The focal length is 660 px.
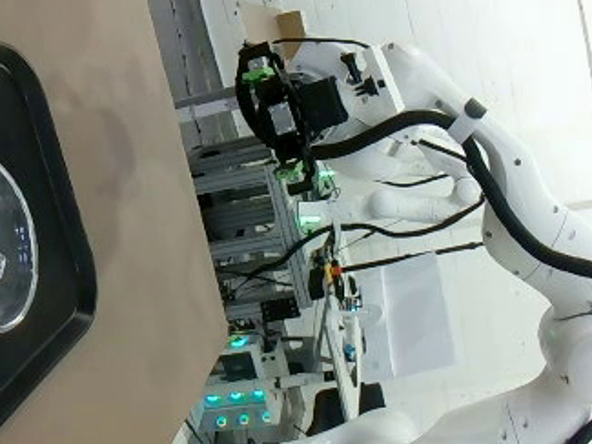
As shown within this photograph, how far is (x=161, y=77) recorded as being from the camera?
930 millimetres

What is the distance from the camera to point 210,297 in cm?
99.6

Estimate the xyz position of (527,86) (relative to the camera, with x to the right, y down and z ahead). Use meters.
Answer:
(1.404, -0.849, 3.797)

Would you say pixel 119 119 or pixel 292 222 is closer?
pixel 119 119

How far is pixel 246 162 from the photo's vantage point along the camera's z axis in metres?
2.764

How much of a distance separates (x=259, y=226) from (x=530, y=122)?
6.558 ft

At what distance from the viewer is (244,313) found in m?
2.890

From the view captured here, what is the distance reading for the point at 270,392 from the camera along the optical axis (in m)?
3.057

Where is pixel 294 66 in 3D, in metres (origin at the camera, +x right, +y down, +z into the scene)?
(0.000, -0.179, 0.740)

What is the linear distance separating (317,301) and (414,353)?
1.708 feet

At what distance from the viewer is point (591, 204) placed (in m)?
3.907

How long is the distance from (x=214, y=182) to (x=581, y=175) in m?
2.434

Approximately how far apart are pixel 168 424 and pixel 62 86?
1.356 feet

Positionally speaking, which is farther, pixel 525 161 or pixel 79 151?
pixel 525 161

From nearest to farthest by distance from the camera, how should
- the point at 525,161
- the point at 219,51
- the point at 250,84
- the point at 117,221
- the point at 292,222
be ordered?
the point at 250,84, the point at 117,221, the point at 525,161, the point at 292,222, the point at 219,51

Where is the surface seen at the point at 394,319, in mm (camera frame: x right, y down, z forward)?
(420, 404, 2734)

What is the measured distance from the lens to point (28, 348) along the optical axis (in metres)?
0.497

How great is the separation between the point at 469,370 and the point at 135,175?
4215 mm

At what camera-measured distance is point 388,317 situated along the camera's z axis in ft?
9.045

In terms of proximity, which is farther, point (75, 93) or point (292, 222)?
point (292, 222)

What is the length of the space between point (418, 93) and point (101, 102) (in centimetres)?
38.2

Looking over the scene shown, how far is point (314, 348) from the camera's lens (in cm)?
390.8

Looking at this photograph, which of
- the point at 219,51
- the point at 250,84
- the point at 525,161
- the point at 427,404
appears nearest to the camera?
the point at 250,84
